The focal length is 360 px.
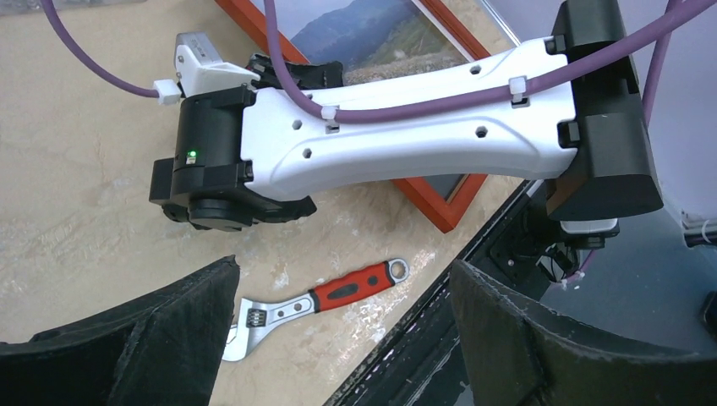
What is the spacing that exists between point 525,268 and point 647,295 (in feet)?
0.849

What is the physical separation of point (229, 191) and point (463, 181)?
350mm

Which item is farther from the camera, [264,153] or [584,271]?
[584,271]

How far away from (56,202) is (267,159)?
1.049ft

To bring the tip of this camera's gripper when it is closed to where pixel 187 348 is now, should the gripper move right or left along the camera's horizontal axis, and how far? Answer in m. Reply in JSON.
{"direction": "left", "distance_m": 0.042}

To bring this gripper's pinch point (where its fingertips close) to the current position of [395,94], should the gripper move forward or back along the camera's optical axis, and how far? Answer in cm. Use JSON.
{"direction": "forward", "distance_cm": 5.1}

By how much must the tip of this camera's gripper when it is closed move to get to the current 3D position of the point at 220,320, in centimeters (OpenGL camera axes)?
(-4.2, -1.5, 2.3)

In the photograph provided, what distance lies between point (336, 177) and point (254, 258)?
25.4 cm

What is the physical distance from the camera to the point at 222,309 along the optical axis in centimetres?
12.7

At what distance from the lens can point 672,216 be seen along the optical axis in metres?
0.674

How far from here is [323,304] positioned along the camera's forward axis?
43.4 centimetres

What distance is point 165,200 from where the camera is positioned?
29.4 centimetres

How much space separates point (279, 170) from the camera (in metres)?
0.214

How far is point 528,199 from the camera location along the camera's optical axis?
580mm

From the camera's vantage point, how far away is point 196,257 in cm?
41.4

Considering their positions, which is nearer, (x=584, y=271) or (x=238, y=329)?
(x=238, y=329)

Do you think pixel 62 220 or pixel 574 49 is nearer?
pixel 574 49

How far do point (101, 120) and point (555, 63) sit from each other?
462 mm

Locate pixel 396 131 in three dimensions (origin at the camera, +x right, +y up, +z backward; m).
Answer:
(0.017, 0.040, -0.195)

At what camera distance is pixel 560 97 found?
174 millimetres

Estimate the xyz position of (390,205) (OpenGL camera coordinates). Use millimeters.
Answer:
(36, 0, -503)

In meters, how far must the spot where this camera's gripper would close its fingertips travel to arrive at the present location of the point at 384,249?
0.342

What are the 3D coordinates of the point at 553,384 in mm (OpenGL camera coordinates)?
(37, -34, -70)

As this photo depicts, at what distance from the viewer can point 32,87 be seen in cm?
39.9

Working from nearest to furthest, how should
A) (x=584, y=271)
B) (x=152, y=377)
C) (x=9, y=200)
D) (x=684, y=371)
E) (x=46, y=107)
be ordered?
(x=684, y=371) → (x=152, y=377) → (x=9, y=200) → (x=46, y=107) → (x=584, y=271)

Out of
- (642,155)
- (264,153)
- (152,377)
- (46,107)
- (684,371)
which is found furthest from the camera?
(46,107)

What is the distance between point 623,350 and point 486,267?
49.1 cm
